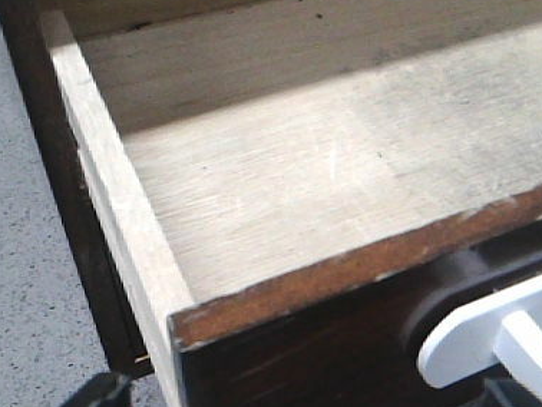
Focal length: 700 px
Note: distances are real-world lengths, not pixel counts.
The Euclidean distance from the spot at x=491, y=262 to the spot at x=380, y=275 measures 0.031 m.
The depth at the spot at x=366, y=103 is 0.305 m.
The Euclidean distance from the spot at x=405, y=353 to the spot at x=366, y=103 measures 0.159 m.
